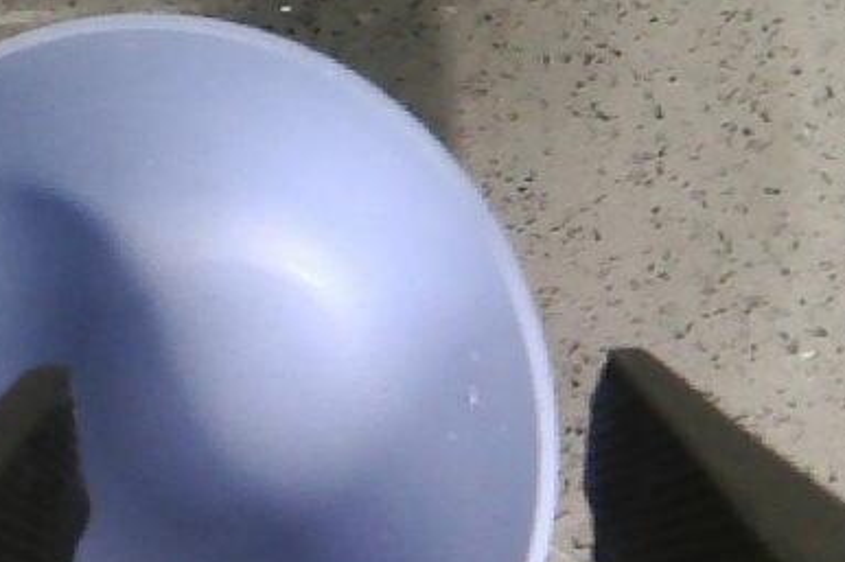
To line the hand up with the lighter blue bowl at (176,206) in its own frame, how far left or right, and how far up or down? left 3.8 centimetres, down 3.1 centimetres
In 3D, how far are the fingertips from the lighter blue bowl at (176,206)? 14.3 centimetres
